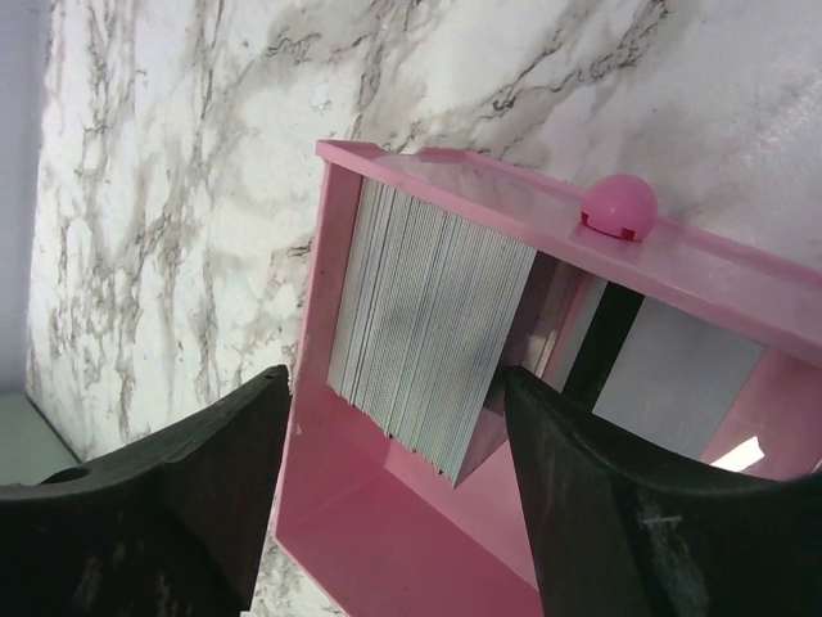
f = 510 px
how far left or right do the fingers have to go to be in line with the pink tray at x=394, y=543
Use a full sentence. -> Centering the tool tip on the pink tray calls for a sideways translation of 0.3 cm left.
Checking: how far is the pink tray from my camera right now? Use a full sentence. -> In camera coordinates, the pink tray has a depth of 22.1 cm.
